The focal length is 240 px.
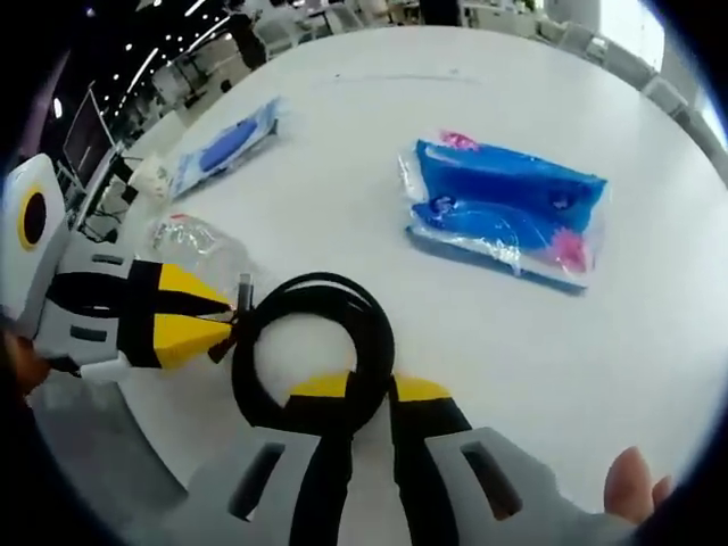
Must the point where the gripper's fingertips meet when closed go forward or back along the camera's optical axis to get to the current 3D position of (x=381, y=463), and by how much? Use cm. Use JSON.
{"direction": "back", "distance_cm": 2.8}

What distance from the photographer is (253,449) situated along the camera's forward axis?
4.6 cm

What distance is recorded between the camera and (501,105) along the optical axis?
7.92 inches

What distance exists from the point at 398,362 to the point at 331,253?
0.084 m

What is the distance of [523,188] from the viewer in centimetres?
12.1

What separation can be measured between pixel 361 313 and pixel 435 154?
0.107 meters

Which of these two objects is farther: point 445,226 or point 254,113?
point 254,113

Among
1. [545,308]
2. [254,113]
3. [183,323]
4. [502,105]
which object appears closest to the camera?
[183,323]

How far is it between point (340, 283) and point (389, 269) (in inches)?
1.25

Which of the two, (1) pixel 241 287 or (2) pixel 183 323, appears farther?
(1) pixel 241 287

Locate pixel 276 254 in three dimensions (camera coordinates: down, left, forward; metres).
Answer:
(-0.010, 0.070, 0.173)

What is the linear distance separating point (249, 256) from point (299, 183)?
0.078m

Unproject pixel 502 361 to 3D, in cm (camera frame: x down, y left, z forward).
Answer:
(5.1, -7.2, 11.0)

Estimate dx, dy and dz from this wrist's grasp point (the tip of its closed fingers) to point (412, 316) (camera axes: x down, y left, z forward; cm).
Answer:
(-2.8, -1.3, 0.5)

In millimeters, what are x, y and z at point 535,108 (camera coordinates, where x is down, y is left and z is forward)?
(-194, -201, 192)

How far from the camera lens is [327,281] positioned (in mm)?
154

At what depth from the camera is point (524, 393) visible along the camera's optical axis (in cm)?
9.9

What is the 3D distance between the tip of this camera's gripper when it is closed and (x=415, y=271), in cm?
5.8

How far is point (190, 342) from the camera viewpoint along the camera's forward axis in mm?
91

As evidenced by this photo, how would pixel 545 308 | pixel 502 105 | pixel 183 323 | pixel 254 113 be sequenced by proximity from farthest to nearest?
pixel 254 113 → pixel 502 105 → pixel 545 308 → pixel 183 323

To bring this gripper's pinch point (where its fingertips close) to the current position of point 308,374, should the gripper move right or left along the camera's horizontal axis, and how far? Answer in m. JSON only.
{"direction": "left", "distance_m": 0.048}

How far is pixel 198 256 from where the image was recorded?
13.5cm

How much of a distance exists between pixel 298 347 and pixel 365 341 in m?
0.044

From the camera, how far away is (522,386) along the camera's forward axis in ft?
0.331

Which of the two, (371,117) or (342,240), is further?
(371,117)

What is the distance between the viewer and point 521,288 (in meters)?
0.124

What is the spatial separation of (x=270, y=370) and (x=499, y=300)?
14.8cm
